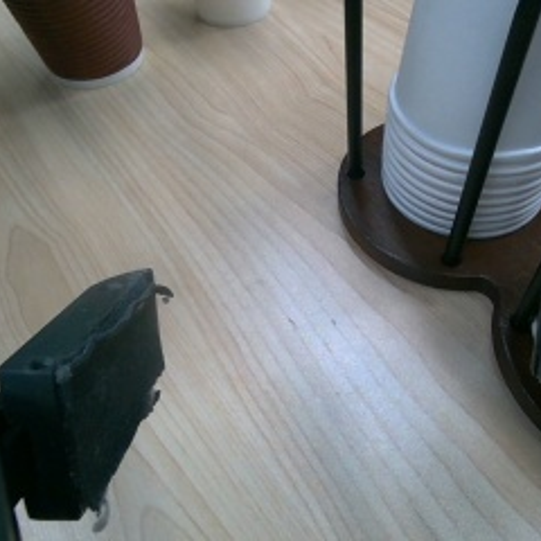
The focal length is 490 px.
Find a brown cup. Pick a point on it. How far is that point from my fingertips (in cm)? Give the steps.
Where the fingertips would meet: pixel (346, 298), depth ≈ 11.2 cm
Brown cup: pixel (84, 37), depth ≈ 28.7 cm
Ahead = object depth − fingertip depth = 28.7 − 11.2 = 17.5 cm
Right of the fingertips ≈ -14.0 cm
Down from the fingertips ≈ -14.4 cm
Distance = √(ahead² + right² + down²) = √(17.5² + (-14.0)² + (-14.4)²) = 26.6 cm
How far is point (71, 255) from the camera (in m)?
0.234
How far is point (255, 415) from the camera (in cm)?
18.3
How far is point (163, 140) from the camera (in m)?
0.279
